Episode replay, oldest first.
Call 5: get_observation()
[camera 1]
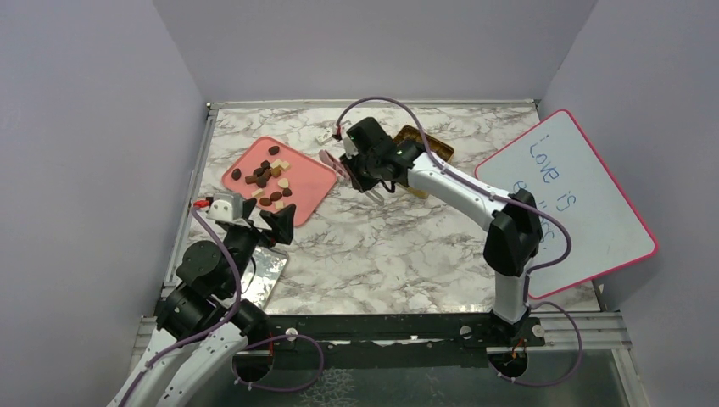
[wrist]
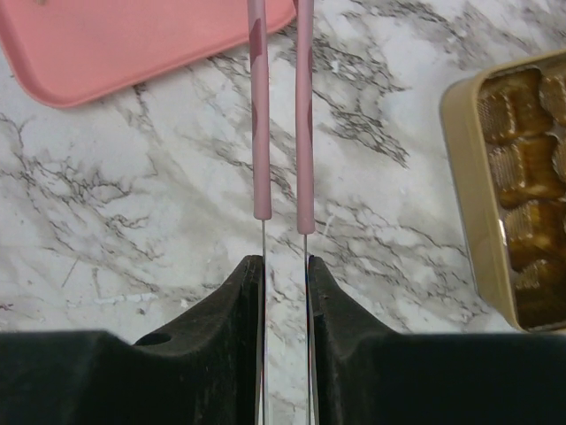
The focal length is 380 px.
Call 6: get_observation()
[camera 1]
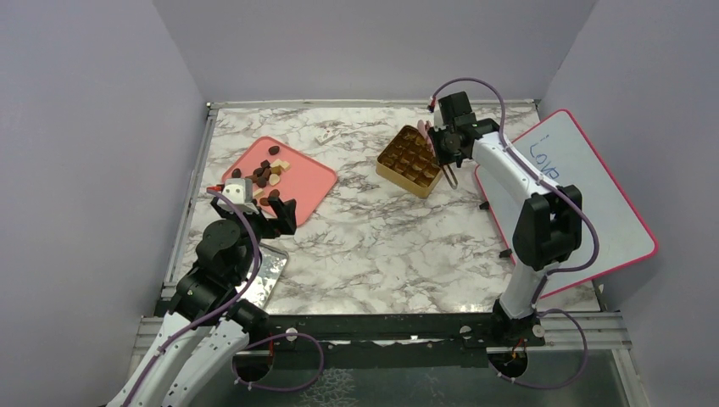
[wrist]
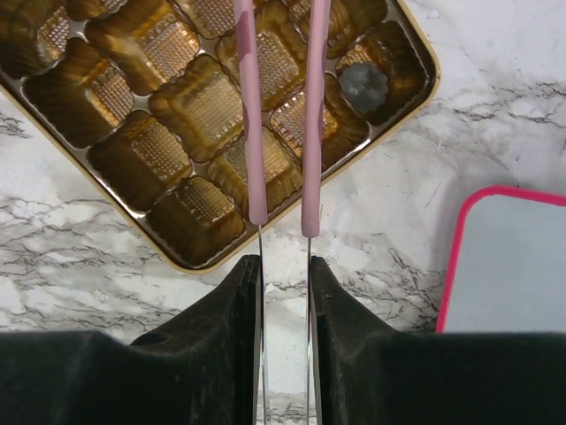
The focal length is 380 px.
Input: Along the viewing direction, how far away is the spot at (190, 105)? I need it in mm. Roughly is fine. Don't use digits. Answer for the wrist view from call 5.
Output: two hundred ninety-three millimetres
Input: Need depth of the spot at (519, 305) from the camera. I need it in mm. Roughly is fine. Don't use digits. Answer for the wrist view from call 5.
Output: two hundred sixty-five millimetres
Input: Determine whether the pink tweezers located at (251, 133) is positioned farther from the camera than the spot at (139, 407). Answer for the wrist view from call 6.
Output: yes
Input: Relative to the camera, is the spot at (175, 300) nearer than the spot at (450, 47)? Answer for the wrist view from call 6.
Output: no
